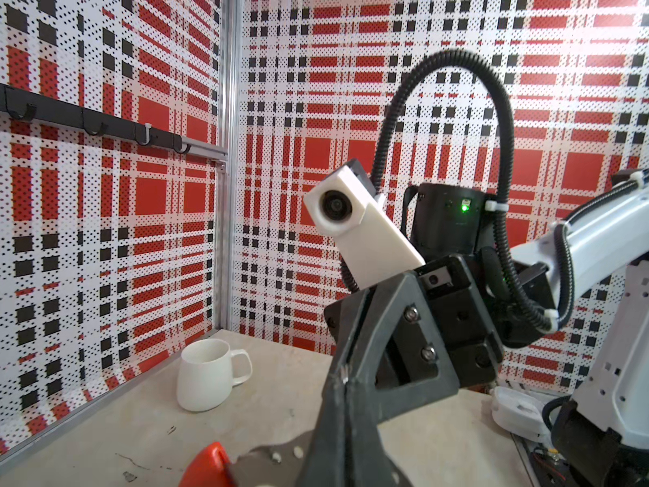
Q1. How far back from the lens is the spot at pixel [523, 235]? Give it in inches. A rough figure will do.
A1. around 23 inches

Q2. What's the depth of the spot at pixel [432, 205] in this frame? Give it in inches. A rough figure will do.
A2. around 9 inches

Q3. Is the camera closer to the spot at pixel [202, 285] than to the spot at pixel [633, 138]? Return a boolean.
A3. false

